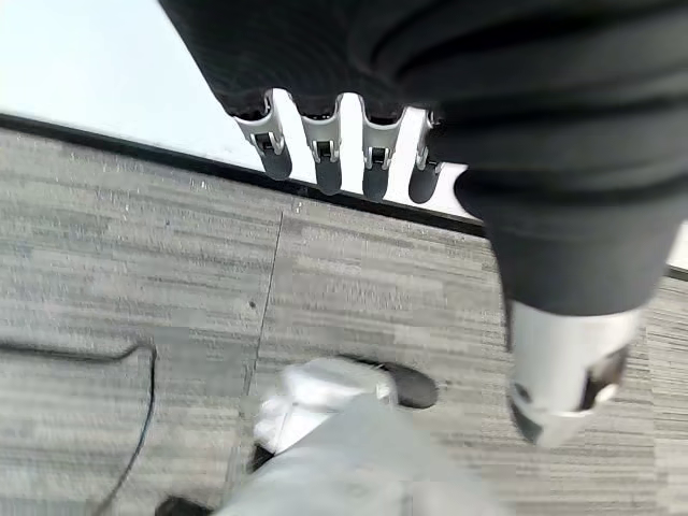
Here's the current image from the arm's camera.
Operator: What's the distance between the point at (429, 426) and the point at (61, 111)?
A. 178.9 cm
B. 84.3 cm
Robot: B. 84.3 cm
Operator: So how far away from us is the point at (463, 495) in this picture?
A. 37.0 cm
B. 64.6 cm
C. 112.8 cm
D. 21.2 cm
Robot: D. 21.2 cm
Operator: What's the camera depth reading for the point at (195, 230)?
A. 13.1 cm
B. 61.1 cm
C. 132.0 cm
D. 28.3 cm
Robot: B. 61.1 cm
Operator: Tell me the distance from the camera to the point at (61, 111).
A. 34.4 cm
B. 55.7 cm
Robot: B. 55.7 cm
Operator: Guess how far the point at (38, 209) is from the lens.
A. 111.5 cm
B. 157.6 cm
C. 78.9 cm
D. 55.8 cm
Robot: D. 55.8 cm
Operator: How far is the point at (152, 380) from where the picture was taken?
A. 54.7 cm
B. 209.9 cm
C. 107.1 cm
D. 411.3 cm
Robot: A. 54.7 cm
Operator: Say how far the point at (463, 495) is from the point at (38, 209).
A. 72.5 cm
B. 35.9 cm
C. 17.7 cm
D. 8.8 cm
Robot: A. 72.5 cm
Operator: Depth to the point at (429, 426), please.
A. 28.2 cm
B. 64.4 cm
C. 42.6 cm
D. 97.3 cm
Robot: B. 64.4 cm
